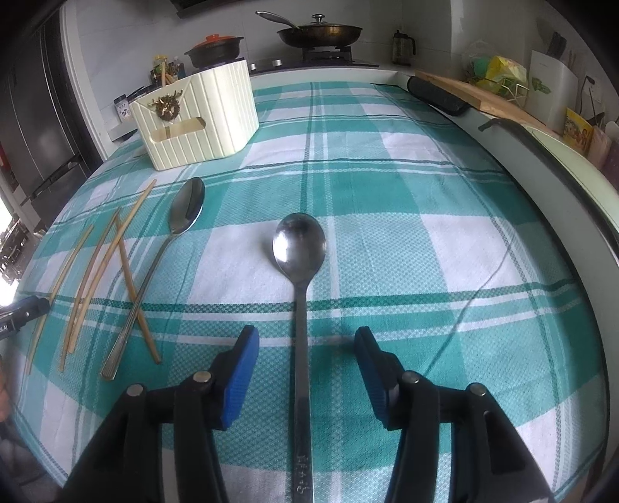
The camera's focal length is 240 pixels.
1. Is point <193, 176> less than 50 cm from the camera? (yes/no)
yes
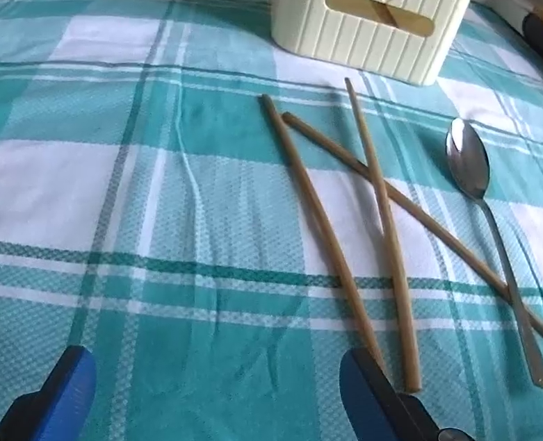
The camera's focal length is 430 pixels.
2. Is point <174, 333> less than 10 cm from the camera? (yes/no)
no
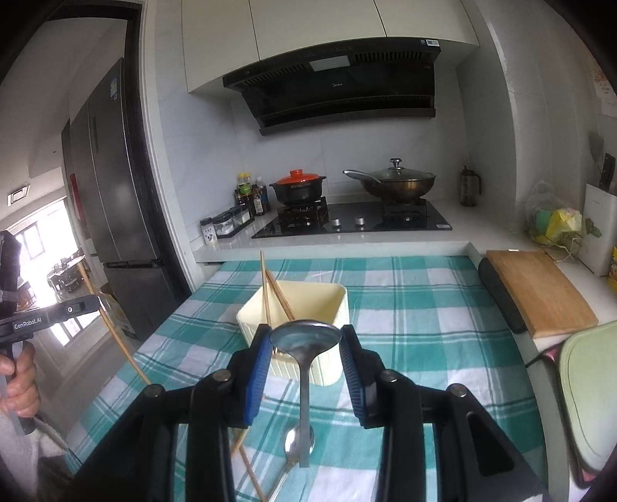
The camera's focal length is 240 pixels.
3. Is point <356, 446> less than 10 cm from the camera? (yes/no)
no
